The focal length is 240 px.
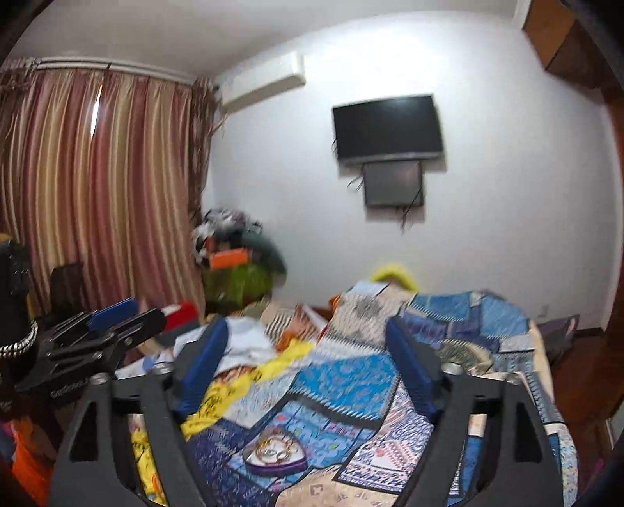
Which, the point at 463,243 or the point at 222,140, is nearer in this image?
the point at 463,243

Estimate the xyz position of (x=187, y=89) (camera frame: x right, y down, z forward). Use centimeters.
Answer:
(-118.7, -171.8, 180.0)

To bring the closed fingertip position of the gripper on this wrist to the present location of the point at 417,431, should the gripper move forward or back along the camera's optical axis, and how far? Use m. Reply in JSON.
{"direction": "forward", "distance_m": 0.153}

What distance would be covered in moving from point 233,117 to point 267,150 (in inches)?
23.49

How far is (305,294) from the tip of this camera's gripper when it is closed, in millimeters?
1891

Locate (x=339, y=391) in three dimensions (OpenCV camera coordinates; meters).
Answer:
(0.079, 0.294, 0.471)

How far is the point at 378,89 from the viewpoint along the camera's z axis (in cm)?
135.5

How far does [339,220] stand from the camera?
1732mm

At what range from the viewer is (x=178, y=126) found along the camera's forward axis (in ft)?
5.854

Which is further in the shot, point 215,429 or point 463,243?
point 463,243

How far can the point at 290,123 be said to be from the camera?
5.716ft

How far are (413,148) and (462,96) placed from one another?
0.590 m

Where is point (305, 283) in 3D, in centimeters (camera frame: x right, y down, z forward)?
(1.5, 20.6, 198.0)

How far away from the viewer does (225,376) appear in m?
0.766

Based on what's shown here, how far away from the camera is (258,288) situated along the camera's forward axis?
1.916 metres

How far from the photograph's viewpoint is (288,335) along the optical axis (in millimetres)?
1137

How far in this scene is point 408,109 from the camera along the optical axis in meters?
1.248

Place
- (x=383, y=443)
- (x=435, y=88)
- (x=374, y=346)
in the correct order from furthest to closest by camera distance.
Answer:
(x=435, y=88) > (x=374, y=346) > (x=383, y=443)

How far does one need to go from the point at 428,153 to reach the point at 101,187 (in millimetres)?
2255

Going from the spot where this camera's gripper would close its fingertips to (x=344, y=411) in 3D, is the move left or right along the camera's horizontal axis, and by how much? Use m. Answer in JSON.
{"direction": "right", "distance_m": 0.082}

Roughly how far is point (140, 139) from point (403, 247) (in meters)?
2.241

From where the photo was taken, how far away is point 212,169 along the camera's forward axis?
2246 mm

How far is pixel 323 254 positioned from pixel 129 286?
1526 mm

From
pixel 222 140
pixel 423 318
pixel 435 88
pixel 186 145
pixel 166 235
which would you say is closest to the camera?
pixel 423 318

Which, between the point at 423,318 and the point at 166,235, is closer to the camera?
the point at 423,318

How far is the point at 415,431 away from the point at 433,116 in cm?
162.6

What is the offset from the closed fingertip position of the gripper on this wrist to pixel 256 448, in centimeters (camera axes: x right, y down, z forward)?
(-8.2, 28.5, 17.8)
